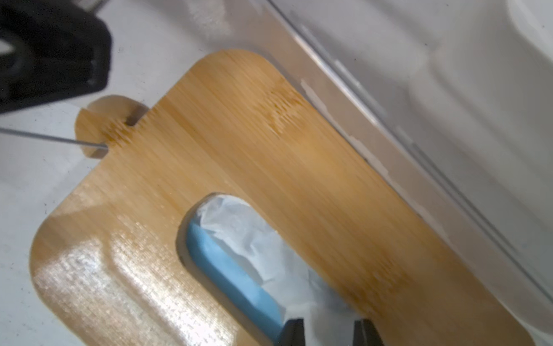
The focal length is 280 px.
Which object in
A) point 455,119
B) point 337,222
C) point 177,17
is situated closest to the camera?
point 337,222

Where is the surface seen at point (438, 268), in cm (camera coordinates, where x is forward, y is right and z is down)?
(9.5, 6.0, 3.3)

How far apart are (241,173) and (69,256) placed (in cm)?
6.3

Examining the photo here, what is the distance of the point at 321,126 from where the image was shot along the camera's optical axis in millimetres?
102

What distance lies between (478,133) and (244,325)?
0.536ft

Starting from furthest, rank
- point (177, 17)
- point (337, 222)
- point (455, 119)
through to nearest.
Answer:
point (177, 17), point (455, 119), point (337, 222)

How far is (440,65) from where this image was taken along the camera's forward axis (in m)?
0.160

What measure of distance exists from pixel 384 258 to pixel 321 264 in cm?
2.3

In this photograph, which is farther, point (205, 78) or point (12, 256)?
point (12, 256)

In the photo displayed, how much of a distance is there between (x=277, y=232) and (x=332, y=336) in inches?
1.67

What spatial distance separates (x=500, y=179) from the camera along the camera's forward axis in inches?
6.09

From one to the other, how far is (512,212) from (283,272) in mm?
152

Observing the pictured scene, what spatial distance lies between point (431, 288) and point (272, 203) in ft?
0.213

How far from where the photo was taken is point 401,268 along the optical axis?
0.318ft

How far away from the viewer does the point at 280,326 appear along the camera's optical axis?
107 millimetres

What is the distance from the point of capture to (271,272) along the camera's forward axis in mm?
107

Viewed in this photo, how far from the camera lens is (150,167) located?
0.354ft

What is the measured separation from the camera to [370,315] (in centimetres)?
9.8

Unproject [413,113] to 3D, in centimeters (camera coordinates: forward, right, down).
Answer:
(16.2, 8.5, -3.4)

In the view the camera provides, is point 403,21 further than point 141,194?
Yes

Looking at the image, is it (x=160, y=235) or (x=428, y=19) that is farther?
(x=428, y=19)

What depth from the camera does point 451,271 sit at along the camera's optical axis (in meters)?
0.094

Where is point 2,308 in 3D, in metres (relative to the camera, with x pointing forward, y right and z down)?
(0.191, -0.151, 0.071)
